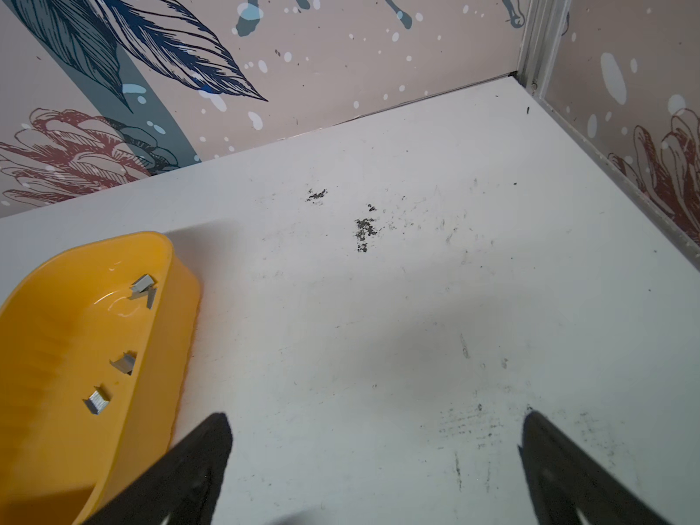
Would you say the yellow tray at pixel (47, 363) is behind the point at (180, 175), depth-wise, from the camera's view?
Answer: no
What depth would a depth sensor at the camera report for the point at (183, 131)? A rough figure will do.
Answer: Its depth is about 484 millimeters.
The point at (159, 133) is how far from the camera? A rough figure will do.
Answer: It's 483 millimeters away.
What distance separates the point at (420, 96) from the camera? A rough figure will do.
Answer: Its depth is about 486 millimeters.
